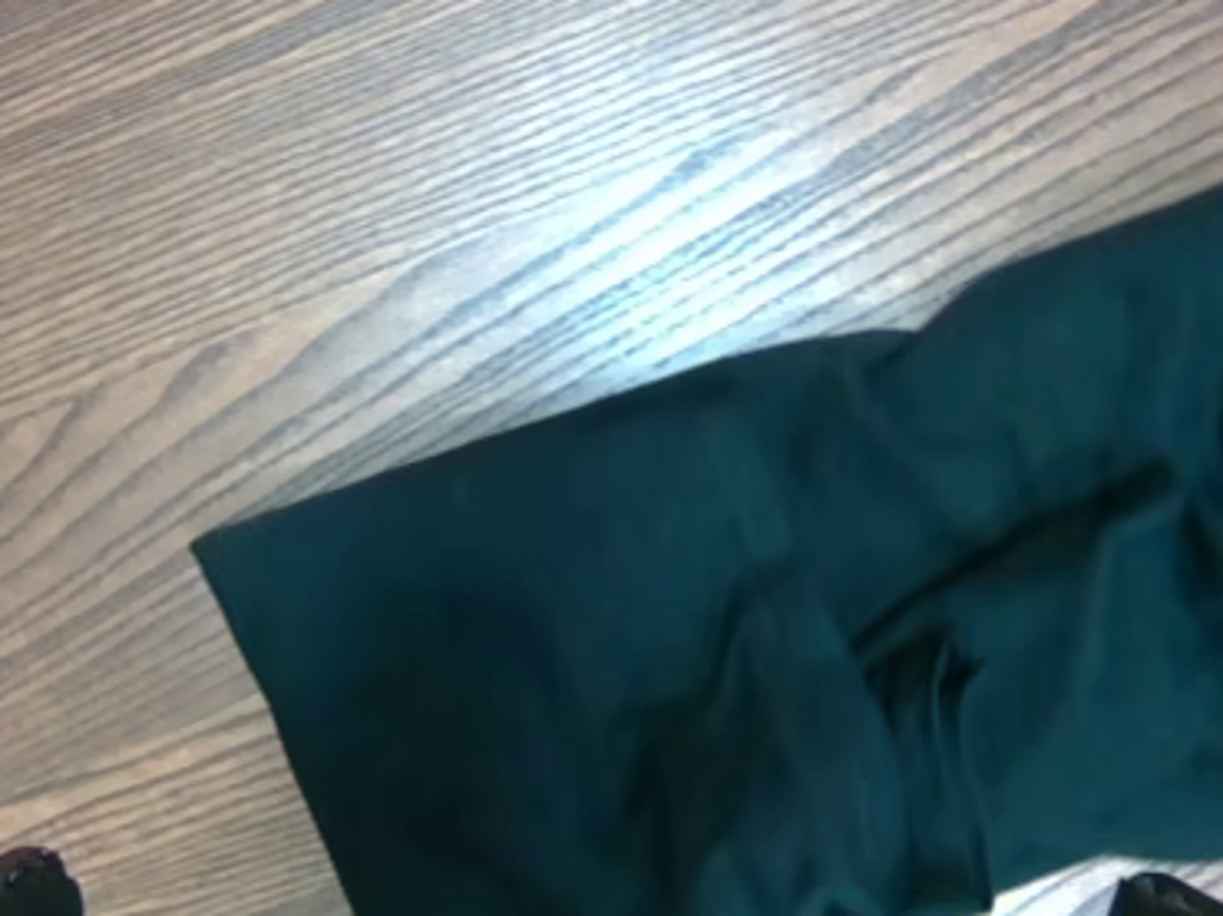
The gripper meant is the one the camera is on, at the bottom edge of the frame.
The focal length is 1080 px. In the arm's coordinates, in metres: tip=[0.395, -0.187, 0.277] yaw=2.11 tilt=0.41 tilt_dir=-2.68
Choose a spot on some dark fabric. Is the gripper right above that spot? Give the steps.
Dark fabric: at (811, 643)
Spot straight below the gripper: (569, 589)
Offset right in the image ≈ 0.084 m
Offset up in the image ≈ -0.018 m
Image right, in the arm's axes = (cos(yaw), sin(yaw)) = (cos(2.11), sin(2.11)) = (-0.513, 0.858)
Image up, in the arm's axes = (-sin(yaw), cos(yaw)) = (-0.858, -0.513)
Move = offset right · image right + offset up · image up = 0.084 · (-0.513, 0.858) + (-0.018) · (-0.858, -0.513) = (-0.028, 0.081) m
New position = tip + move = (0.395, -0.187) + (-0.028, 0.081) = (0.367, -0.106) m
Length of the move = √((-0.028)² + 0.081²) = 0.086 m
Lined up (within 0.02 m)? 0.086 ≥ 0.02, so no
